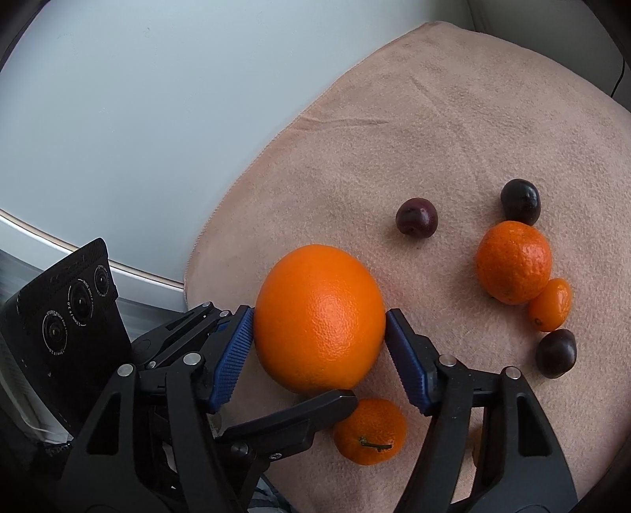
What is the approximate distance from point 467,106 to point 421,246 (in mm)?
121

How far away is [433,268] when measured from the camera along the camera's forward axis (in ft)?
0.395

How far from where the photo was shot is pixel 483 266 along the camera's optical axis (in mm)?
90

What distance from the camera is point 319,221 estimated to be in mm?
171

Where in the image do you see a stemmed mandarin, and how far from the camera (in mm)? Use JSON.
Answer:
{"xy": [368, 430], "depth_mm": 84}

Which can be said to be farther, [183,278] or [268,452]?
[183,278]

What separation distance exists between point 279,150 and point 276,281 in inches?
6.23

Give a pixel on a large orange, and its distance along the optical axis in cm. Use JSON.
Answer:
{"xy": [319, 315], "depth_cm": 9.0}

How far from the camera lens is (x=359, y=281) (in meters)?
0.102

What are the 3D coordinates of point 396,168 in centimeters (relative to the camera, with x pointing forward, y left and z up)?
(15.4, -5.4, 5.5)

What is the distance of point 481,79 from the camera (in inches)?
5.19

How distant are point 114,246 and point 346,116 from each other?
262 mm

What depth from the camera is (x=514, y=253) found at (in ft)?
0.249

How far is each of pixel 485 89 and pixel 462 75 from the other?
0.093 ft

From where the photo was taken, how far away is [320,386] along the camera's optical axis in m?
0.089

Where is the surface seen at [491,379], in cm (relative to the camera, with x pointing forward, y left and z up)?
(6.1, -6.3, -4.7)

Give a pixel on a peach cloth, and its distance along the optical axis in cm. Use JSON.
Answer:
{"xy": [434, 117], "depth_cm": 14.8}

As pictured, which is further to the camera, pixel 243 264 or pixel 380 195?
pixel 243 264

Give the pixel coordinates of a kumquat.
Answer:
(549, 303)

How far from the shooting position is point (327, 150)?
0.623 ft

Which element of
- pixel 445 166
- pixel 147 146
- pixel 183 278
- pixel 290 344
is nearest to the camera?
pixel 290 344
